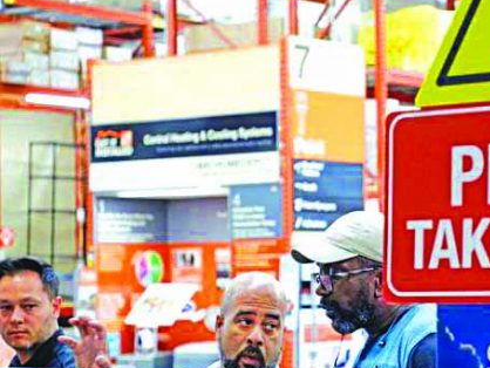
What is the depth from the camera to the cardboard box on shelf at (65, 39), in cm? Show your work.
Edge pixels: (49, 39), (78, 39)
Actual size across the line of sight ~ 24.9 cm
Size in the image = 78 - 49 = 29 px
Focal length ~ 1500 px
Distance = focal length * actual size / size in the image = 1500 * 24.9 / 29 = 1287.9 cm
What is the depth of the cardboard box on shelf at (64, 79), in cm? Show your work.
Edge pixels: (49, 78), (79, 81)
Actual size across the line of sight ~ 26.1 cm
Size in the image = sqrt((79 - 49)**2 + (81 - 78)**2) = 30 px
Distance = focal length * actual size / size in the image = 1500 * 26.1 / 30 = 1305.0 cm
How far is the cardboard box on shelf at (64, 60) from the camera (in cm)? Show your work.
Edge pixels: (49, 60), (79, 61)
Actual size across the line of sight ~ 26.2 cm
Size in the image = sqrt((79 - 49)**2 + (61 - 60)**2) = 30 px
Distance = focal length * actual size / size in the image = 1500 * 26.2 / 30 = 1310.0 cm
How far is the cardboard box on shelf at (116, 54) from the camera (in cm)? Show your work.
Edge pixels: (102, 53), (133, 54)
Actual size across the line of sight ~ 28.6 cm
Size in the image = sqrt((133 - 102)**2 + (54 - 53)**2) = 31 px
Distance = focal length * actual size / size in the image = 1500 * 28.6 / 31 = 1383.9 cm
